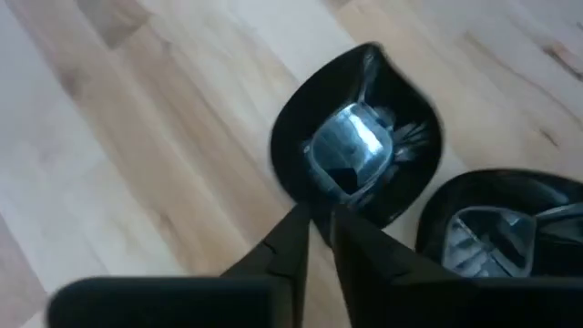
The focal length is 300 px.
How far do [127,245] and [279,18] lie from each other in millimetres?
167

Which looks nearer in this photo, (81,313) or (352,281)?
(81,313)

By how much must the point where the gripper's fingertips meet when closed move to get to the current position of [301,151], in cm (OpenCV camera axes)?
(-0.5, -2.7, 6.2)

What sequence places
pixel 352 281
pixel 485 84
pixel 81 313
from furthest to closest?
pixel 485 84
pixel 352 281
pixel 81 313

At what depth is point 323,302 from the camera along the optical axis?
166mm

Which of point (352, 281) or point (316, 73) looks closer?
point (352, 281)

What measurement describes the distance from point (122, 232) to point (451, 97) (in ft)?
0.69

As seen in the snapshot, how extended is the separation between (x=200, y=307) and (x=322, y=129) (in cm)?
14.3

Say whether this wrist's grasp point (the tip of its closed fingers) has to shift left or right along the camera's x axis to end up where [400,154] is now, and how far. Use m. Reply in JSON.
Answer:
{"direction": "right", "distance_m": 0.050}

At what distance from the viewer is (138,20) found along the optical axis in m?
0.19

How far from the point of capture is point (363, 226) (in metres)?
0.09

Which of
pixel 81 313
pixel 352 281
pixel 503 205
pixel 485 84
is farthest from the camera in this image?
pixel 485 84

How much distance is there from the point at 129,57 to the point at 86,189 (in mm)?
90

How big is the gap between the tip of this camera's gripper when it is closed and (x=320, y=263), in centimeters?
6.9

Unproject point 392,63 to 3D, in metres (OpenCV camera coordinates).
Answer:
(0.057, -0.058, 0.167)

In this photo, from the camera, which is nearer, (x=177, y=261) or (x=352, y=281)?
(x=352, y=281)

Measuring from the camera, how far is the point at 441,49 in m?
0.17

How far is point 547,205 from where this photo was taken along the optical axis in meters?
0.13

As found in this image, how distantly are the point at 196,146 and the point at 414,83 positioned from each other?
0.13m

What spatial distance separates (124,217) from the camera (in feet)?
0.60

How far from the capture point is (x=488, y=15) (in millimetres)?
164

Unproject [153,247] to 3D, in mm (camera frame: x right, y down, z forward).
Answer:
(-85, 50, 180)

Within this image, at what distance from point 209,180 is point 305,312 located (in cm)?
9.4

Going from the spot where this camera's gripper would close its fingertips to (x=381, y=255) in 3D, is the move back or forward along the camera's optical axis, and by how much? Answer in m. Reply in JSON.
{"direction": "back", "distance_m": 0.042}

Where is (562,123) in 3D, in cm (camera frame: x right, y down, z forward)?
(14.5, -2.3, 15.7)

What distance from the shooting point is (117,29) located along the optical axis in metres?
0.20

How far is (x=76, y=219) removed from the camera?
18.8cm
